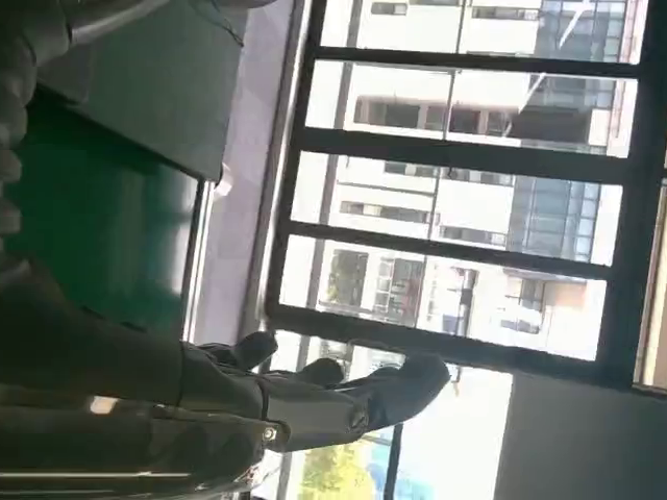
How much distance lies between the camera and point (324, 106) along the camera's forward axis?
2367 millimetres

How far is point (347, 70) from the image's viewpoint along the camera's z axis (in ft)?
7.803

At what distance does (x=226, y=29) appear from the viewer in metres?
0.648

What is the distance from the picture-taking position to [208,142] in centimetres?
66.1

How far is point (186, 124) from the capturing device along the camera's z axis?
1.958 ft

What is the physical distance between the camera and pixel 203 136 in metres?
0.645

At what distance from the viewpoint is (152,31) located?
493 millimetres

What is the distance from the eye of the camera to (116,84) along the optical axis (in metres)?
0.455
